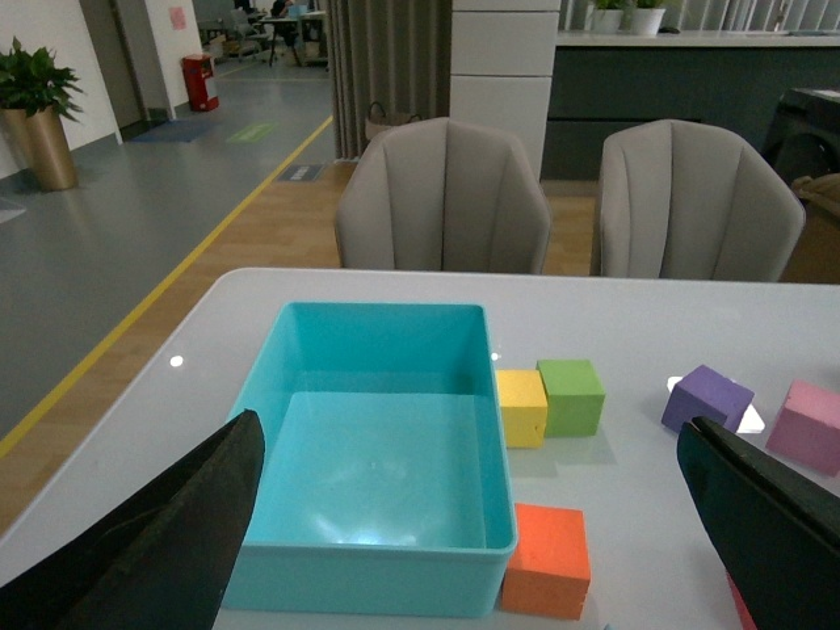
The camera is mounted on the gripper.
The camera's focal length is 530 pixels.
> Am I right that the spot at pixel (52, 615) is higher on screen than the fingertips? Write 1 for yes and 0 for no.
0
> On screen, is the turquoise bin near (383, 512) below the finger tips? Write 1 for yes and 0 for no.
1
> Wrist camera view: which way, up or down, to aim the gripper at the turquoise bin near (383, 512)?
down
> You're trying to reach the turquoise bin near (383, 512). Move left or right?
left
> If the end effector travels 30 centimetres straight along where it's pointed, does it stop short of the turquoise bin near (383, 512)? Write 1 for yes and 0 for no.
0
